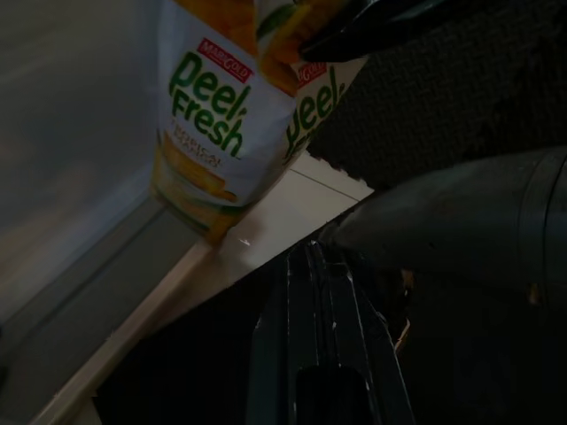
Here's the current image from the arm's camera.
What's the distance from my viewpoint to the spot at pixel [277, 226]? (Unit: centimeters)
Looks like 78.6 cm.
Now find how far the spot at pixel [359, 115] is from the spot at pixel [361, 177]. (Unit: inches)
About 5.9 in, straight-line.
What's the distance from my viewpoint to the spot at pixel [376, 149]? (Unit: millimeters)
I'd estimate 841 mm.
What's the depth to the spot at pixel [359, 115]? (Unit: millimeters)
About 836 mm from the camera.
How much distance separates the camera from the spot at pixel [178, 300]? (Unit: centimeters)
Somewhere near 67.1 cm.
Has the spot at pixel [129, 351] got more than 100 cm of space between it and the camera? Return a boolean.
False
